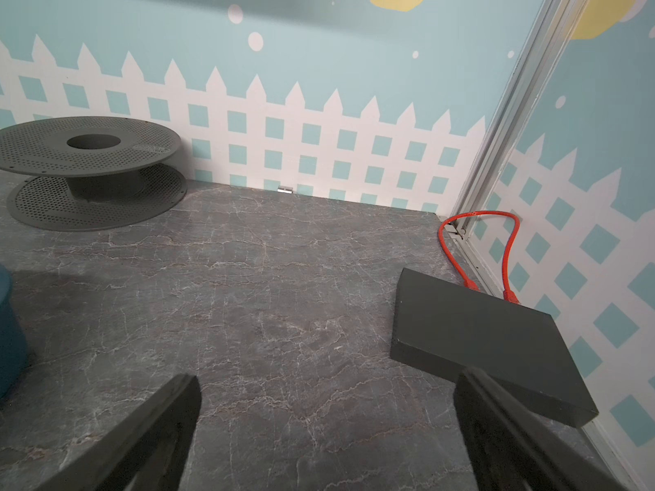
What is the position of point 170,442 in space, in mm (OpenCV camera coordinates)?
(-47, 55, 84)

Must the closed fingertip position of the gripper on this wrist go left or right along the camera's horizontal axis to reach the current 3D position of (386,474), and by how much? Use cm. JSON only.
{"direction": "right", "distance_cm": 3.8}

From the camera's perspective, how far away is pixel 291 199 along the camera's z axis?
1.472 ft

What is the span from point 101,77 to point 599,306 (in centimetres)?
69.6

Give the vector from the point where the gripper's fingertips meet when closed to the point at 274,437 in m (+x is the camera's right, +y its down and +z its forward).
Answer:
(-0.037, 0.073, 0.093)

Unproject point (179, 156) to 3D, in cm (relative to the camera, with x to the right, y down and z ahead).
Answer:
(-25.2, -14.2, 46.4)

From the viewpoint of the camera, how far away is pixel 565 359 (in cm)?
24.9

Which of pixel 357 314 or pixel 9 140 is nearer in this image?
pixel 357 314

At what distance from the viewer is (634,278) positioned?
261 mm

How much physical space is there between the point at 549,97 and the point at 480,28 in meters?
0.130

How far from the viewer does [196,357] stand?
0.223m

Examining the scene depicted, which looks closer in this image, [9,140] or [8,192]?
[9,140]

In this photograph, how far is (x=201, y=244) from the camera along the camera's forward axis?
0.329m

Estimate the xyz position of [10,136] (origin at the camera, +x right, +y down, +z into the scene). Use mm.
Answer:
(-371, -119, 317)

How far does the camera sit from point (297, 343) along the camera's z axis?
0.249m

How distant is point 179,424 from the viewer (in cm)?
8.6

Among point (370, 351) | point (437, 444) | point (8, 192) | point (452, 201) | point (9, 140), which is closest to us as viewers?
point (437, 444)

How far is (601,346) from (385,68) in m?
0.410

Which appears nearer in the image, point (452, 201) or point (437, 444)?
point (437, 444)

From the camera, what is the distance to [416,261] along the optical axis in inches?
14.68

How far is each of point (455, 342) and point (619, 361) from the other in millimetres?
175

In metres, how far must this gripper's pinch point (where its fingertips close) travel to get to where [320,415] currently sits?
0.129

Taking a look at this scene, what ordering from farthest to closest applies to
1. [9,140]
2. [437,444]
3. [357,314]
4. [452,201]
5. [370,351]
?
[452,201], [9,140], [357,314], [370,351], [437,444]

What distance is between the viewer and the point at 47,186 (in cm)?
36.4

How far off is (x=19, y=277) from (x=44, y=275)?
0.059 ft

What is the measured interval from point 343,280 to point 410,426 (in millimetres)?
149

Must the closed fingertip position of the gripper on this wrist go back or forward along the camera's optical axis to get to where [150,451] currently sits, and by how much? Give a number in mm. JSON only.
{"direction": "back", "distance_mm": 23}
